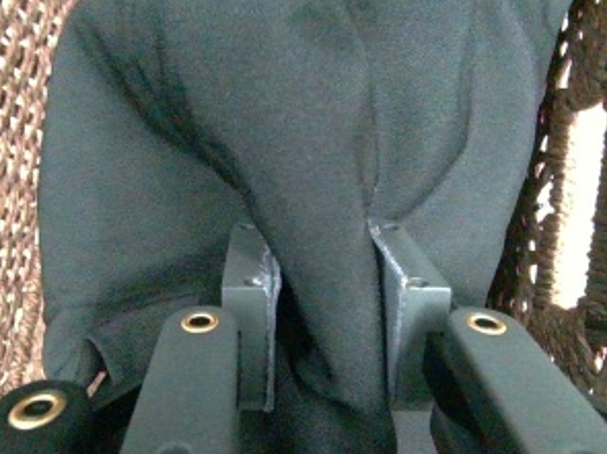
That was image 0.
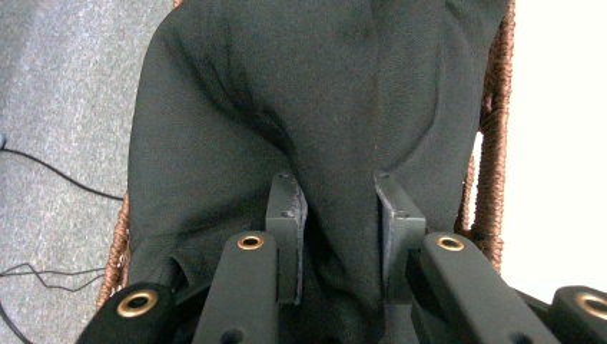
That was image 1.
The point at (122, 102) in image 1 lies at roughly 115 cm from the camera.
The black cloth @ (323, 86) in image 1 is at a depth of 8 cm.
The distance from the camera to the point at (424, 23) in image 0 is 9 cm.
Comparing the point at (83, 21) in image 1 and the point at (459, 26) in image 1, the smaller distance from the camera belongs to the point at (459, 26) in image 1.
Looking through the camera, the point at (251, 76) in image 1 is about 8 cm away.
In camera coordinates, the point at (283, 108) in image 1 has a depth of 8 cm.
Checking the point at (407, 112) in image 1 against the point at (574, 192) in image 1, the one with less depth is the point at (407, 112) in image 1.
